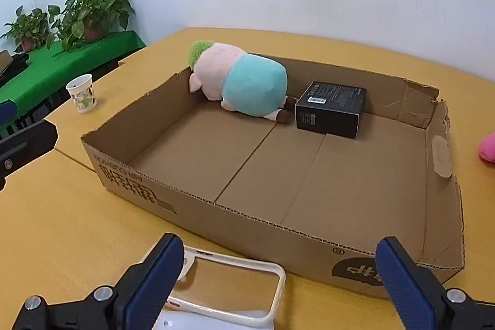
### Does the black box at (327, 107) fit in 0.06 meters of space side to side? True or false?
False

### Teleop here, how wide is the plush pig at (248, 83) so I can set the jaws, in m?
Approximately 0.098 meters

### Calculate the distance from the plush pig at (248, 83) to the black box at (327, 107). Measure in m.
Approximately 0.127 meters

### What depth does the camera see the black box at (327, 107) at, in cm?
Approximately 40.5 centimeters

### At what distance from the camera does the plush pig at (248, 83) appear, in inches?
Approximately 16.3 inches

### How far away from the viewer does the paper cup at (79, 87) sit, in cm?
Approximately 46.7 centimeters

